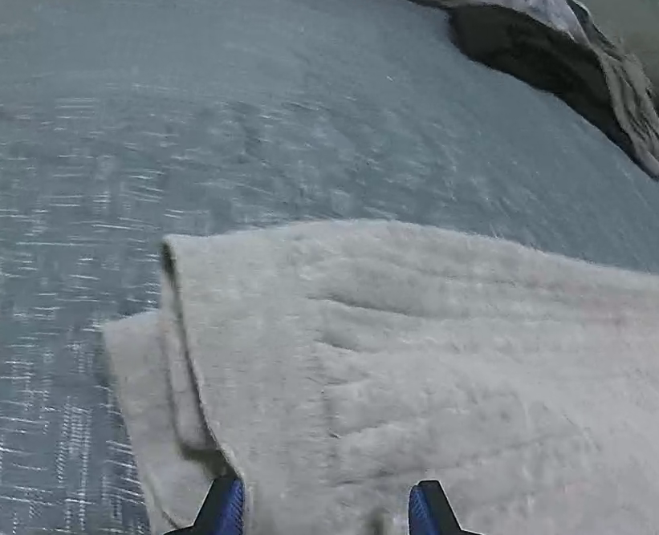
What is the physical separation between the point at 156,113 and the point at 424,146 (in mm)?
191

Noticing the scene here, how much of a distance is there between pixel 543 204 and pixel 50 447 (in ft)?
1.21

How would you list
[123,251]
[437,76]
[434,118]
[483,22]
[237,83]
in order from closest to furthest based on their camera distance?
1. [123,251]
2. [237,83]
3. [434,118]
4. [437,76]
5. [483,22]

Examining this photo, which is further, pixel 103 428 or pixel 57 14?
pixel 57 14

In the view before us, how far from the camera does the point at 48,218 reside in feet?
0.71

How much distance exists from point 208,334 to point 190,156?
6.45 inches

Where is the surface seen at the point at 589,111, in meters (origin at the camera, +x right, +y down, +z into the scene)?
(0.353, -0.229, 0.596)

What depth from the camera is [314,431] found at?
13.2 cm

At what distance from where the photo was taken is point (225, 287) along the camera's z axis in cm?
15.1

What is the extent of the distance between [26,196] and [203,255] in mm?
137

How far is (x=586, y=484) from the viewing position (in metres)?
0.16

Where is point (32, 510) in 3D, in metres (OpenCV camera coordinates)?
(-0.100, 0.076, 0.128)

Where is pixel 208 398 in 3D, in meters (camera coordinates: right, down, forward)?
(-0.034, 0.035, 0.130)

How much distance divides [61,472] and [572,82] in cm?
70.5

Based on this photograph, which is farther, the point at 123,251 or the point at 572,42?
the point at 572,42

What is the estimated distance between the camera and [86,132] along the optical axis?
26.7cm

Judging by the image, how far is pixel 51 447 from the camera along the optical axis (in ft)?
0.47

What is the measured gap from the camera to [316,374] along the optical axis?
14.2 centimetres

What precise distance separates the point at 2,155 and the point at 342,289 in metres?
0.22

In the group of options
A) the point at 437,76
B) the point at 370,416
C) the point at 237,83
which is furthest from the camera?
the point at 437,76

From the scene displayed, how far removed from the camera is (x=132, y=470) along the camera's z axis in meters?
0.15

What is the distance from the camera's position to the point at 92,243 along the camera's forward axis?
212mm

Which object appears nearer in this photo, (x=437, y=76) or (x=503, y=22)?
(x=437, y=76)
